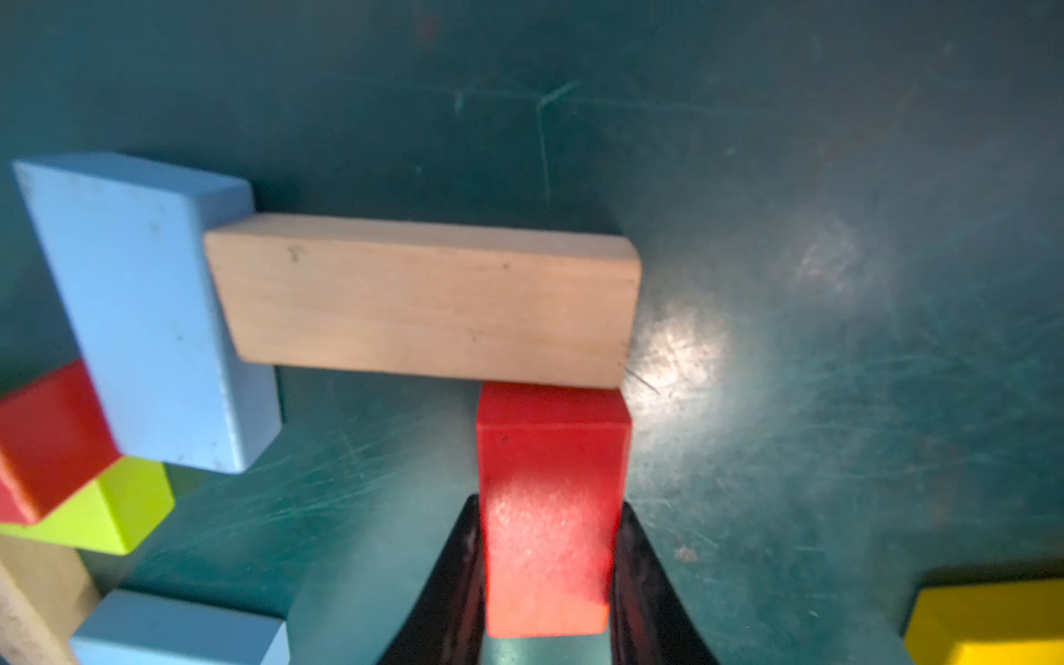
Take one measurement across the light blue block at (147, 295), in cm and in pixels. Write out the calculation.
Actual size ≈ 6.1 cm
Endpoints: (130, 157), (168, 462)
Apparent size = √((168 − 130)² + (462 − 157)²) = 307 px
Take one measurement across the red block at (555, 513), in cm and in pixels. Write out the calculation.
Actual size ≈ 2.9 cm
Endpoints: (480, 509), (619, 517)
Apparent size = √((619 − 480)² + (517 − 509)²) = 139 px
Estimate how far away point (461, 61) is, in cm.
6.6
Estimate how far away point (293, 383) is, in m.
0.094
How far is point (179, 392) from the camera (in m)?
0.078
